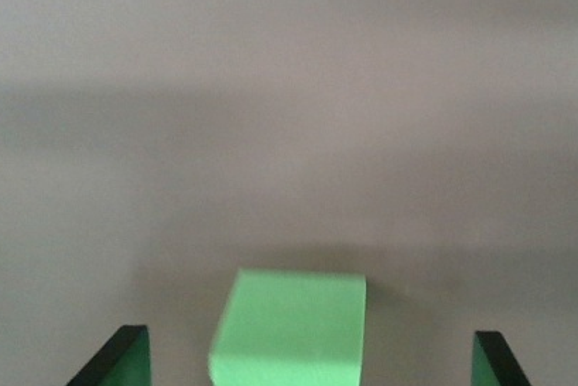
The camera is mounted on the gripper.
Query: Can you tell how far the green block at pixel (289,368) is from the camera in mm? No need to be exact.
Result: 201 millimeters
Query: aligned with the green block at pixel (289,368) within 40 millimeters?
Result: yes
